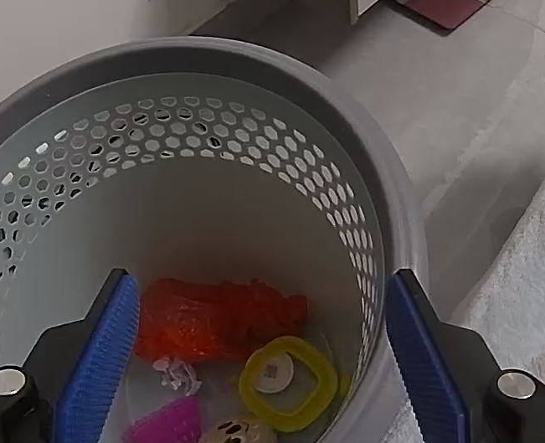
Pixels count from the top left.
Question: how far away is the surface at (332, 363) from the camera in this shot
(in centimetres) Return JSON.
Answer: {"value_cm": 41.0}

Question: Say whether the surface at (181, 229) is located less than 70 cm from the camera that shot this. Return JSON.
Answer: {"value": true}

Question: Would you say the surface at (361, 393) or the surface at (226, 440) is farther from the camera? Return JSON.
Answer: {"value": "surface at (226, 440)"}

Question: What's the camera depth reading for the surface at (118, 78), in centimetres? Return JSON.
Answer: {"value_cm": 27.9}

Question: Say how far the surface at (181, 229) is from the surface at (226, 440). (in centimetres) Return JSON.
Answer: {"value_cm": 16.1}

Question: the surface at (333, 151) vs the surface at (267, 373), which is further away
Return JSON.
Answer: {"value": "surface at (267, 373)"}

